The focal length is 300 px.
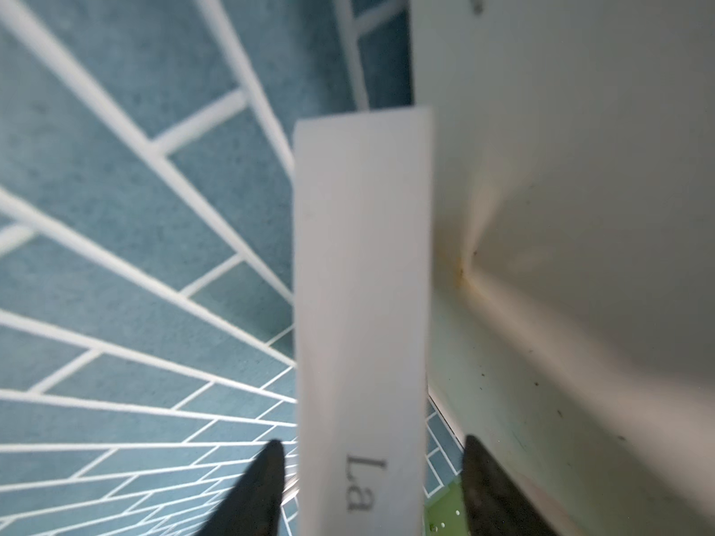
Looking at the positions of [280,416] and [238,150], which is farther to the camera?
[280,416]

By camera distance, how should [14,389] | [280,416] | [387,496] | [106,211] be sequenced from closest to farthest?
1. [387,496]
2. [106,211]
3. [14,389]
4. [280,416]

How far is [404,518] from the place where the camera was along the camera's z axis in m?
0.065

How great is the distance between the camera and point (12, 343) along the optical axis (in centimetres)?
12.7

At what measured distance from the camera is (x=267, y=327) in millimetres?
222

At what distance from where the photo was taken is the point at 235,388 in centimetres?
25.9

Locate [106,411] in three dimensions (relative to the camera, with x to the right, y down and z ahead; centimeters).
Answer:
(-15.4, 8.3, 18.7)

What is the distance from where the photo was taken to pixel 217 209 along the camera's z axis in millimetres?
136

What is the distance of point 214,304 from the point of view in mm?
175

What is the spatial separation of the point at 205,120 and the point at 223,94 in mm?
11

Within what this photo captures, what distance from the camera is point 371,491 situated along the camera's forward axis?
6.8cm

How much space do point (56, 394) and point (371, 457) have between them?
18.2 centimetres

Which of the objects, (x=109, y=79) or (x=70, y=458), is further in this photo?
(x=70, y=458)

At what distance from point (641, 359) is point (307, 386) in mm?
83

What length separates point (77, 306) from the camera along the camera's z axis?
5.17 inches

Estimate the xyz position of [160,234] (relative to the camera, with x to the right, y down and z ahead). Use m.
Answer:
(-0.082, -0.013, 0.130)

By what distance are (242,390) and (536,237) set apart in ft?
0.863
